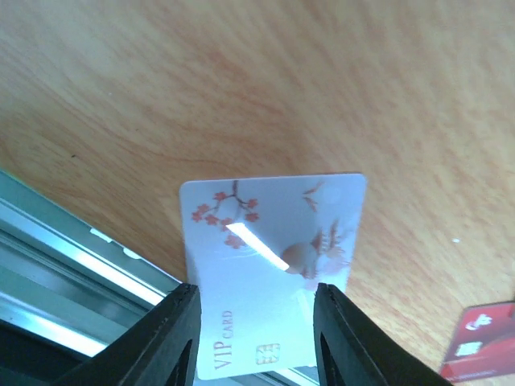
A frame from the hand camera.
The metal rail located at column 64, row 257 and the white card located at column 269, row 233: distance? No need to be exact. Reply in plain English.
Answer: I get 7 cm.
How wide is the white card located at column 269, row 233, so I know how far to open the claw? No need to be exact. Reply in plain English.
Answer: That'd be about 5 cm.
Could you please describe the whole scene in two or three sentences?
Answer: A shiny white card with reddish flowers and some printed lettering lies on a light brown, wood-grained surface, partly overlapping a metal rail on the left. Two black, ridged gripper fingers reach in from the bottom edge. Part of a red, card-like item is visible at the lower right.
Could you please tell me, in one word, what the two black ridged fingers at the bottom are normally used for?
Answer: Grasping
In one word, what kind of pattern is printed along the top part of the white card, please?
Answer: Floral
